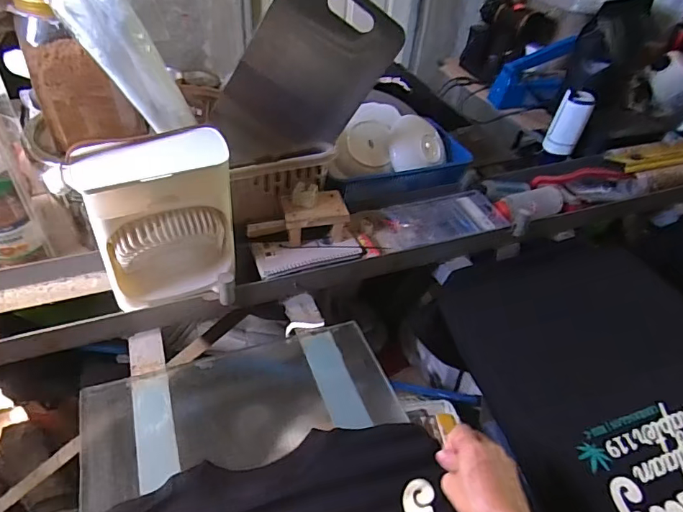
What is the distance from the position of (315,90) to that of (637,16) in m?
0.926

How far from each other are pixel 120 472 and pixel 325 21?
2.155ft

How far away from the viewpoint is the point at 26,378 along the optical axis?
3.527ft

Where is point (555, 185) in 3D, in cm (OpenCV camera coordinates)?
(43.1, -14.4, 99.6)

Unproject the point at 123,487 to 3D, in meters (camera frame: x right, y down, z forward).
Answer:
(-0.254, 0.270, 0.526)

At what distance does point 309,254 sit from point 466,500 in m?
0.439

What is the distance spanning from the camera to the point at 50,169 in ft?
2.094

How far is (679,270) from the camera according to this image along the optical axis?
109.7 cm

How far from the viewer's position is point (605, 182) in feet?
3.579

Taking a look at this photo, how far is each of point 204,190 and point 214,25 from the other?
5.176 feet

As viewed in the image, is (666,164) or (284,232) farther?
(666,164)

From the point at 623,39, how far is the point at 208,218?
44.16 inches

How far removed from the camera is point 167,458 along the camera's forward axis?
1.852ft

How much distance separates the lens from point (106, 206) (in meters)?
0.586

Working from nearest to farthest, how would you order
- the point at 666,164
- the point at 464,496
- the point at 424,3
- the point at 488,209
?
the point at 464,496 → the point at 488,209 → the point at 666,164 → the point at 424,3

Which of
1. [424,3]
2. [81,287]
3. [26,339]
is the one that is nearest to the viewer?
[26,339]

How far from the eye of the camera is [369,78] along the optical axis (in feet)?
2.542

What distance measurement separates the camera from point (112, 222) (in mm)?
606

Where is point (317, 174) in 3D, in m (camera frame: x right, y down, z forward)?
(-0.045, -0.148, 0.850)

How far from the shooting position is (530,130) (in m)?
1.295

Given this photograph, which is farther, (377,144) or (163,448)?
(377,144)

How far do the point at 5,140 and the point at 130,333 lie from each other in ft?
1.084

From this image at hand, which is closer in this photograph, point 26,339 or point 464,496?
point 464,496
